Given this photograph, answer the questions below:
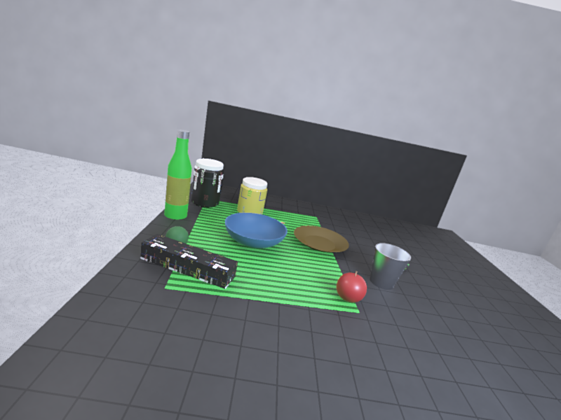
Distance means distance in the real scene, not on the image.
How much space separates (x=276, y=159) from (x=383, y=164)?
1.439 ft

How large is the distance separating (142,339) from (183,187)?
0.44 m

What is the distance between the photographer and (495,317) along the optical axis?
27.57 inches

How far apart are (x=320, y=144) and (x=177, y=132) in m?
0.63

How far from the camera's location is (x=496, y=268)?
96.8cm

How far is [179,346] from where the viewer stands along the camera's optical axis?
0.45 meters

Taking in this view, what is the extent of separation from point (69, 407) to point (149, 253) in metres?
0.31

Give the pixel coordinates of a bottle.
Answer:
(179,179)

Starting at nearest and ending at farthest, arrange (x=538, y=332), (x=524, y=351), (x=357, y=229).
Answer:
(x=524, y=351) → (x=538, y=332) → (x=357, y=229)

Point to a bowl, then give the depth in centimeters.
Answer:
(255, 229), 85.2 centimeters

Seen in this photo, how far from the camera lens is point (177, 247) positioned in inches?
24.77

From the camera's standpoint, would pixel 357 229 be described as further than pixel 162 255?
Yes

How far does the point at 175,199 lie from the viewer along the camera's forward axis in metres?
0.81

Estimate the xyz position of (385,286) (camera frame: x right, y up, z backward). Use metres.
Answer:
(0.239, -0.175, -0.712)

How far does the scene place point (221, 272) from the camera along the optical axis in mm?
587

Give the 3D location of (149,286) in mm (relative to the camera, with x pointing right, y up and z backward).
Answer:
(-235, -138, -561)

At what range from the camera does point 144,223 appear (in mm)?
2620

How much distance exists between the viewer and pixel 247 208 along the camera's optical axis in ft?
3.06

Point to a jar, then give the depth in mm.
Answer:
(207, 183), 914 mm
